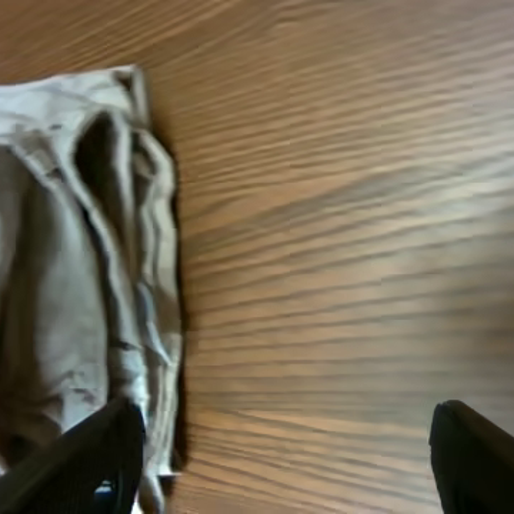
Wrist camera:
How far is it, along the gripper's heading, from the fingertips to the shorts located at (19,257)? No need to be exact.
Looks like 6 inches.

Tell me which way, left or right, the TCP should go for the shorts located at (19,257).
Left, as far as I can tell.

